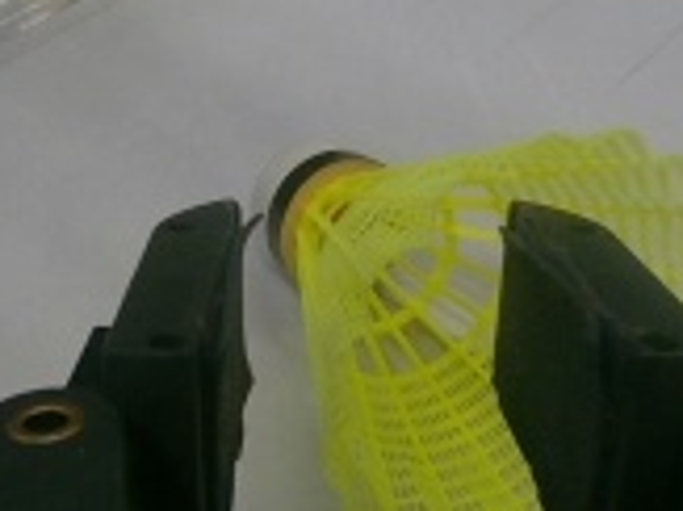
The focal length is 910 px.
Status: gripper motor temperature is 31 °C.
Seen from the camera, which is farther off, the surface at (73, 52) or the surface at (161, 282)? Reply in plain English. The surface at (73, 52) is the farther one.
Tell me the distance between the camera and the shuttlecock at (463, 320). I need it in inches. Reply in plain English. 6.4 inches.
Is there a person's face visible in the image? No, there is not.
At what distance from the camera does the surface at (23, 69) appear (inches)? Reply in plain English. 9.3 inches, roughly.
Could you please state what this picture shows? The picture shows a yellow shuttlecock on a pale surface, seen between the dark jaws of a gripper.
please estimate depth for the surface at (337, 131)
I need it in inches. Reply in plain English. The surface at (337, 131) sits about 8.3 inches away.
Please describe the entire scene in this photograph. A bright yellow shuttlecock with a mesh skirt lies on a pale, plain surface. Two dark gripper jaws extend into the view from the lower left and the right, with the shuttlecock partly between them. A clear, shiny object is partly visible in the upper left corner.
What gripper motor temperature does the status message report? The reported gripper motor temperature is 31 °C.
